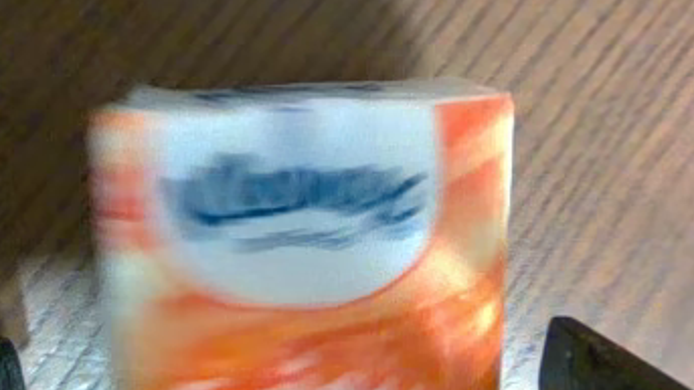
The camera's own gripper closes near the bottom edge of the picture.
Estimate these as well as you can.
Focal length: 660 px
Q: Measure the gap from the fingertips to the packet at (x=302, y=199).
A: 32 mm.
